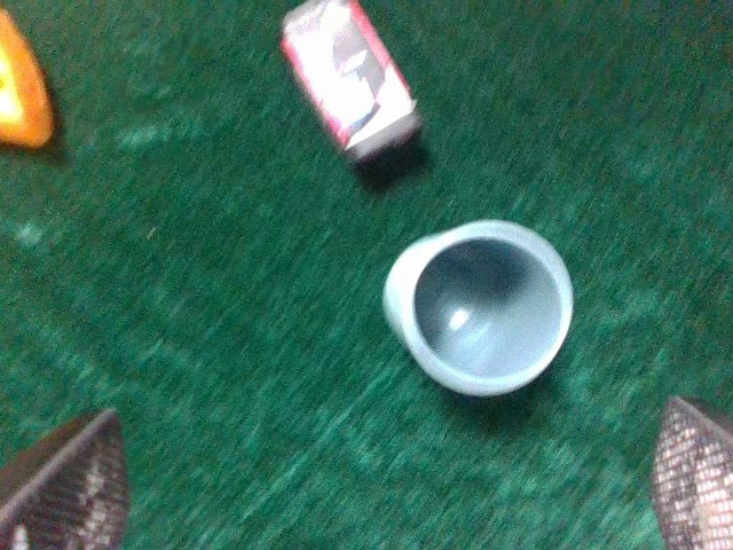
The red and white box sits 0.344 meters from the camera.
